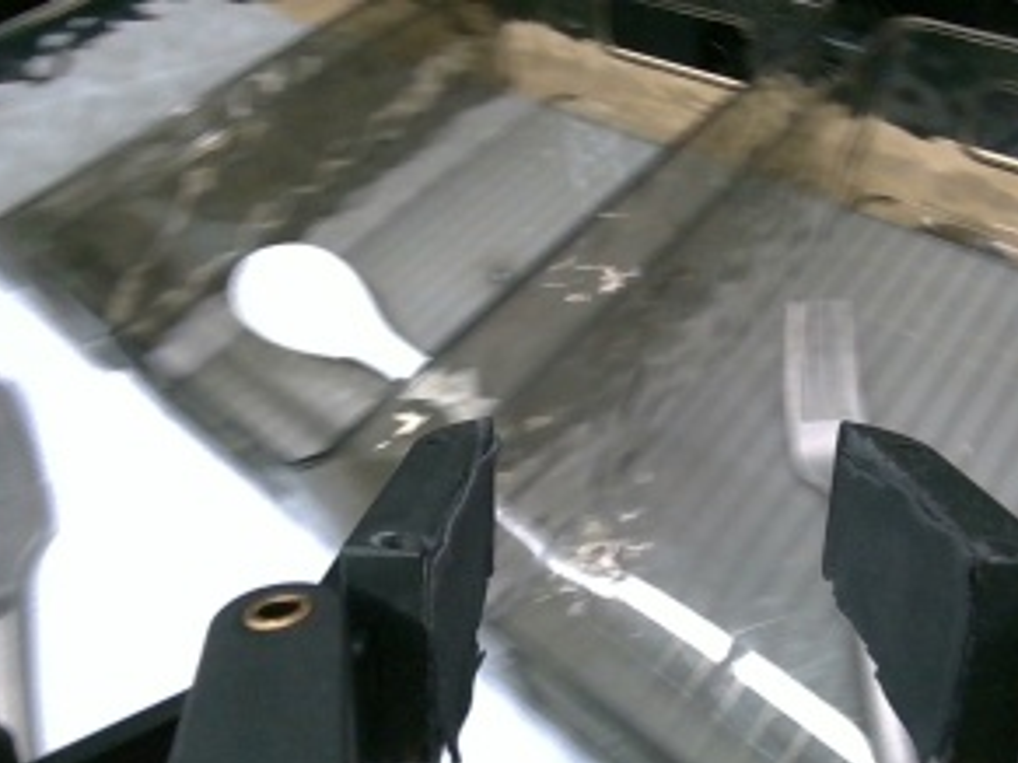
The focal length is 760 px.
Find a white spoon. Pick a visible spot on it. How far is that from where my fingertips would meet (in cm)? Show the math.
Where the fingertips would meet: at (647, 464), depth: about 11.2 cm
White spoon: at (309, 306), depth: about 30.1 cm
Forward = object depth - fingertip depth = 30.1 - 11.2 = 18.9 cm
Right of the fingertips: about -11.9 cm
Down from the fingertips: about -5.1 cm
Distance = sqrt(forward^2 + right^2 + down^2) = sqrt(18.9^2 + (-11.9)^2 + (-5.1)^2) = 22.9 cm
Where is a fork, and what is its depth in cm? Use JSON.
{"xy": [820, 397], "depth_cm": 26.4}
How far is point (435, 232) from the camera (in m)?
0.345
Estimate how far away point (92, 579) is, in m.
0.254
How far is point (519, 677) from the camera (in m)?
0.219
